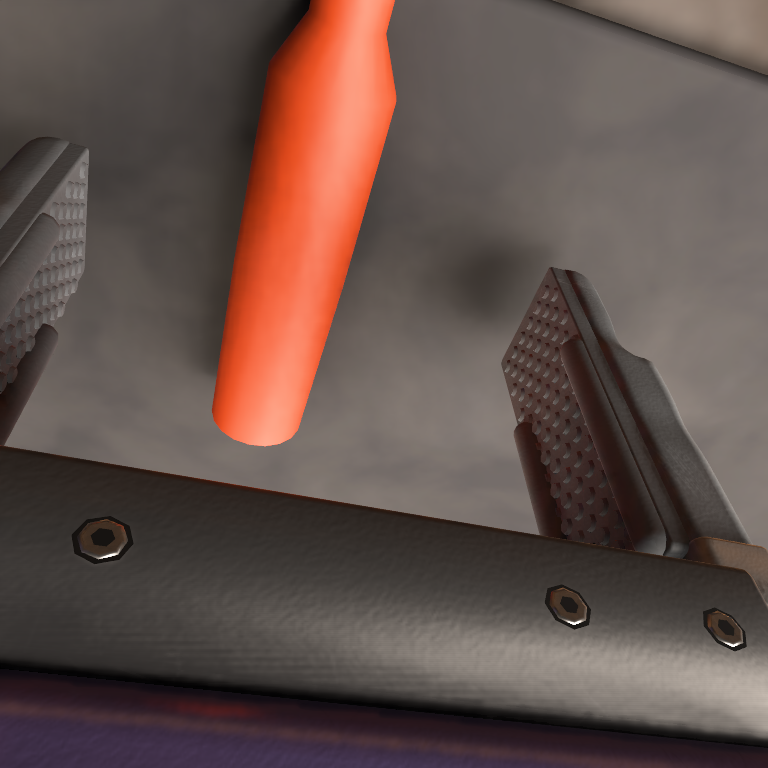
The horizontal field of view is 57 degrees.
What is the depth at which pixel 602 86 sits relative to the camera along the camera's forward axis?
14.0cm

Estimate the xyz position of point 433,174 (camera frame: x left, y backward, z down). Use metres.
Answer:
(-0.011, -0.150, -0.045)

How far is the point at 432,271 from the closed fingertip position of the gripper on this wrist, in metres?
0.029

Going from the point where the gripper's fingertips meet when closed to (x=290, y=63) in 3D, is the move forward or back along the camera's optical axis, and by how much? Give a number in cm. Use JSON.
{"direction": "back", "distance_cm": 3.0}

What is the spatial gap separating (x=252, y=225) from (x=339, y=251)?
0.058 ft

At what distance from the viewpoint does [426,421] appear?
19.6 cm

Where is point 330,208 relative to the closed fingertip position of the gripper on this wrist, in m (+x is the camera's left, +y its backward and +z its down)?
(-0.004, 0.018, -0.008)

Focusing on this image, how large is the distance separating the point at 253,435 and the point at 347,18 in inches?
3.61

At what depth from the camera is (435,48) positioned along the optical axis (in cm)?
13.4

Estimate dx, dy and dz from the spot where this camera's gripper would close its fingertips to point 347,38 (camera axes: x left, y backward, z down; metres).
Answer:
(-0.008, 0.033, -0.033)

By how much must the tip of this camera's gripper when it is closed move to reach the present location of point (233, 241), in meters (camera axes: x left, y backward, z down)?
(0.020, -0.008, -0.007)

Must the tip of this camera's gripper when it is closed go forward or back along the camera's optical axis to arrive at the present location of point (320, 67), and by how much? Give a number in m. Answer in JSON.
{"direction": "back", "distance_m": 0.032}

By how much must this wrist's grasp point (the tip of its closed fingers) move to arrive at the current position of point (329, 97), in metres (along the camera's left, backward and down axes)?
(-0.004, 0.031, -0.024)

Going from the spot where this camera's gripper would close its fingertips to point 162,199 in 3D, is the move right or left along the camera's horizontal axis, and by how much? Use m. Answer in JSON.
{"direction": "left", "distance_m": 0.034}

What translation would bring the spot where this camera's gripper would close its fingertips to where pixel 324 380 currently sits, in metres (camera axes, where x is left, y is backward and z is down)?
(0.002, -0.034, 0.024)

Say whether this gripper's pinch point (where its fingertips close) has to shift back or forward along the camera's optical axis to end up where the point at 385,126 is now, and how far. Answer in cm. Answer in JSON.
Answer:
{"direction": "back", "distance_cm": 2.1}

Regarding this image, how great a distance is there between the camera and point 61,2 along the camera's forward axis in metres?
0.127

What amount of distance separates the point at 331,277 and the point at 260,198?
0.070 ft

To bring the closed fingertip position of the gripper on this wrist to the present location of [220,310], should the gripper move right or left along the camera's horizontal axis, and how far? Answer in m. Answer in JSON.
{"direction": "left", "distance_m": 0.026}

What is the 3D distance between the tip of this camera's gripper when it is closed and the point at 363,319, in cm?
2.6
